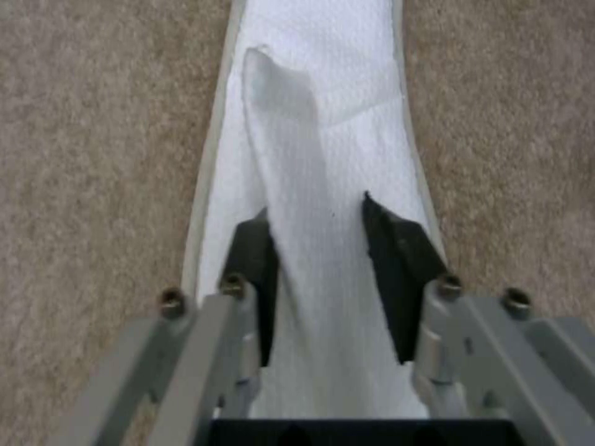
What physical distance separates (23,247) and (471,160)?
8.36 inches

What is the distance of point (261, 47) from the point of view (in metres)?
0.150

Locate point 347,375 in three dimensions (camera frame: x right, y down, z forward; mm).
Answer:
(20, 46, 120)

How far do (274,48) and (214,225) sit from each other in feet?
0.232

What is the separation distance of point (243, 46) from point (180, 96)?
3.7cm

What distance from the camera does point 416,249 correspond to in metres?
0.095

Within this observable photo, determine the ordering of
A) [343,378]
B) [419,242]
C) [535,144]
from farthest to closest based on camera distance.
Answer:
[535,144]
[343,378]
[419,242]

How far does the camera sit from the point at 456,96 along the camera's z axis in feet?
0.548

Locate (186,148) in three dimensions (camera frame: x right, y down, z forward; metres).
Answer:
(-0.054, -0.027, 0.144)

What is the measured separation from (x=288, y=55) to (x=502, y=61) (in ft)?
0.428

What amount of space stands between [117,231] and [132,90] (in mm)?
55

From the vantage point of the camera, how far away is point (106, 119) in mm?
144

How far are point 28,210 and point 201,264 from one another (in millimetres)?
76

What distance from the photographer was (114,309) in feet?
0.406

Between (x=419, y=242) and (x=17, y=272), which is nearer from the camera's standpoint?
(x=419, y=242)

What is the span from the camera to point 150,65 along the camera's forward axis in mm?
153

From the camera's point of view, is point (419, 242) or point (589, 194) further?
point (589, 194)

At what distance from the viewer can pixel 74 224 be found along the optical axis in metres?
0.130

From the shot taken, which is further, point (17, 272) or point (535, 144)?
point (535, 144)

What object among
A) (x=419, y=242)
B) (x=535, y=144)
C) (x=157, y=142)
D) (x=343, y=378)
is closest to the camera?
(x=419, y=242)

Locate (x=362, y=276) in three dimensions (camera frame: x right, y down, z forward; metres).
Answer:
(0.028, 0.018, 0.131)

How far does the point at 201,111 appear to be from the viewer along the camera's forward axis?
15.0cm

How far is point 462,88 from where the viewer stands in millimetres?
169
